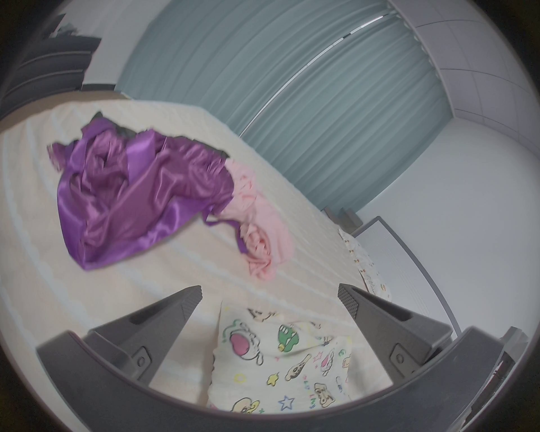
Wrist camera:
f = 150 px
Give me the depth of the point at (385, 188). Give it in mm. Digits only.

1570

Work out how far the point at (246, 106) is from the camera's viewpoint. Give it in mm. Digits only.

1097

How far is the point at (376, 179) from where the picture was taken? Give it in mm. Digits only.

1520

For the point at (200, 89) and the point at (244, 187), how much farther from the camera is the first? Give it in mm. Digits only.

648

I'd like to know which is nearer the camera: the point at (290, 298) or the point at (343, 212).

point at (290, 298)

